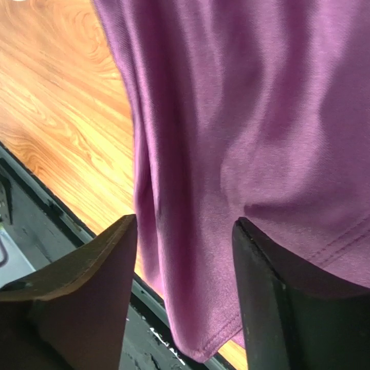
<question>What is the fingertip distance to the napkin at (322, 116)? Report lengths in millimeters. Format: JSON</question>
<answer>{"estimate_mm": 72}</answer>
